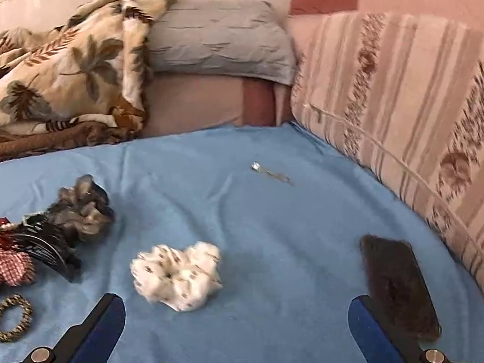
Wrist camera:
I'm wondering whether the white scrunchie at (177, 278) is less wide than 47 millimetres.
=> no
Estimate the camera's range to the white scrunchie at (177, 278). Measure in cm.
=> 24.3 centimetres
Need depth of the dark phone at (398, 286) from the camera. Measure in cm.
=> 26.3 centimetres
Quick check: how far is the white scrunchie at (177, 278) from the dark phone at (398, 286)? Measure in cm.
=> 23.5 centimetres
